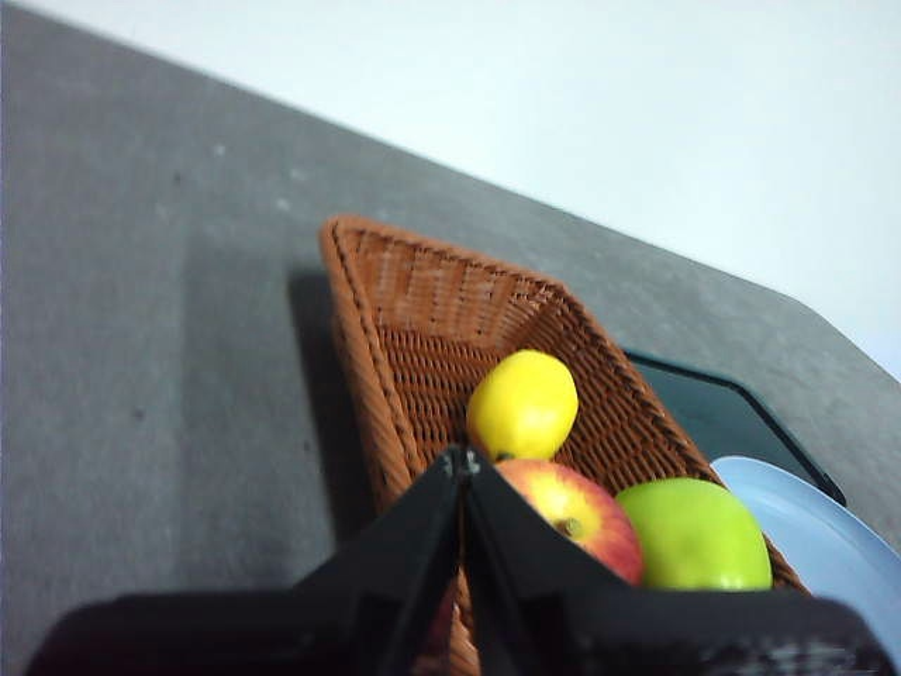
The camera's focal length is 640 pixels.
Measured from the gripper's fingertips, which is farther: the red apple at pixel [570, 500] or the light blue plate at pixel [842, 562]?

light blue plate

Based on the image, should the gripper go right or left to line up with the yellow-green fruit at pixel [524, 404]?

right

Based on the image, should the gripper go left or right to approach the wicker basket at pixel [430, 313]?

left

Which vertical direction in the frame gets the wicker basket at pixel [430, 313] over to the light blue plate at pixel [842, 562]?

down

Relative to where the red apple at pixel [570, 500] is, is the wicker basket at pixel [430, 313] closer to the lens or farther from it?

farther

